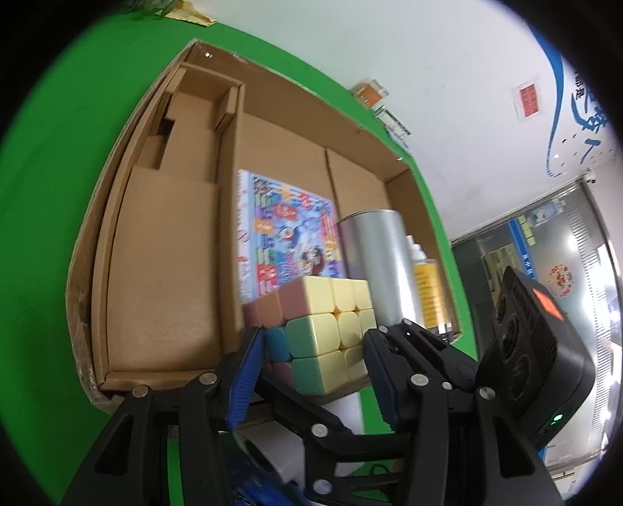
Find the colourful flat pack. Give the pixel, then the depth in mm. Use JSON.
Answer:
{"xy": [288, 234], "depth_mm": 203}

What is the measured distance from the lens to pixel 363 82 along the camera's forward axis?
67.8cm

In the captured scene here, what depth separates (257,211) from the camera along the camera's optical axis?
0.187m

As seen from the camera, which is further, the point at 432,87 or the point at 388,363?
the point at 432,87

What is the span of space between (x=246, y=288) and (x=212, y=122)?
0.161m

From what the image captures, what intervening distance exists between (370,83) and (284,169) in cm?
70.5

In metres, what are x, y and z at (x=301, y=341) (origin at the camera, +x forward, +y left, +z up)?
(0.111, 0.006, -0.035)

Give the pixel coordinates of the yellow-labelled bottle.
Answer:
[424, 288]

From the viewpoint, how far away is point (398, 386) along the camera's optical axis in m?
0.077

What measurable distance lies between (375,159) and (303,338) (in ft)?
1.335

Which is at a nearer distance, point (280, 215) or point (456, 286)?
point (280, 215)

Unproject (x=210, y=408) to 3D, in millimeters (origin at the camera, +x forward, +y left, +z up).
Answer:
(68, 36, -49)

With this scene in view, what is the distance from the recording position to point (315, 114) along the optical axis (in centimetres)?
30.2

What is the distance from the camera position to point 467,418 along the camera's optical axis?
0.061 meters

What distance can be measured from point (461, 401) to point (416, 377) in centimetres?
2.2

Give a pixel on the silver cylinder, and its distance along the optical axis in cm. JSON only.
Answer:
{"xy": [377, 265], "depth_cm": 22.7}

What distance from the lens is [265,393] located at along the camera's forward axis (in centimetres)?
10.6

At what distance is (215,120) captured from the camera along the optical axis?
18.4cm

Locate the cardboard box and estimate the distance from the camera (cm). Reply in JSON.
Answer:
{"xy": [163, 273], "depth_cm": 11.4}

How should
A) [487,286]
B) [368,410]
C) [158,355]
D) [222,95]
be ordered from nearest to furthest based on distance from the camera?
1. [158,355]
2. [222,95]
3. [368,410]
4. [487,286]

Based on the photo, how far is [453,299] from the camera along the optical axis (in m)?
0.357
